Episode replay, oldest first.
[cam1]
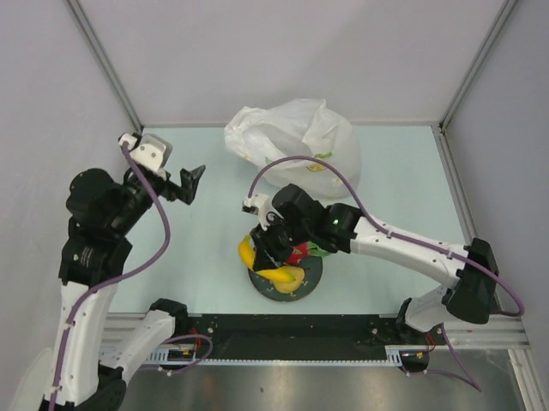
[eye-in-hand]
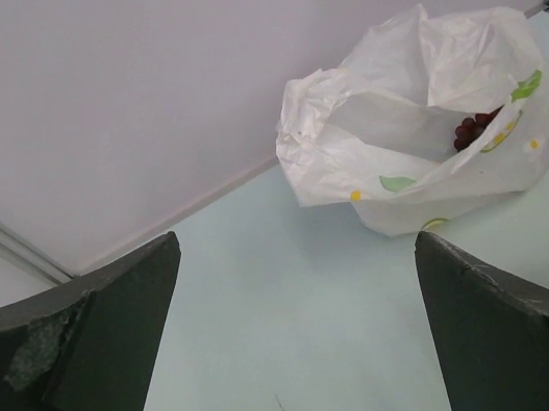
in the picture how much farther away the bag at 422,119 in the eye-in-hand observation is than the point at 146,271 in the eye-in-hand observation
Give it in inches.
16.0 inches behind.
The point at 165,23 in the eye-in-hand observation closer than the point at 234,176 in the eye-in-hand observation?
Yes.
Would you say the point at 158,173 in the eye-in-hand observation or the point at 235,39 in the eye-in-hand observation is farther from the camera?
Probably the point at 158,173 in the eye-in-hand observation.
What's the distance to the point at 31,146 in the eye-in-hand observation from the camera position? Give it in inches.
The camera is 24.5 inches from the point at 31,146 in the eye-in-hand observation.
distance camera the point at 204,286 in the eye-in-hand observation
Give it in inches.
About 26.1 inches.
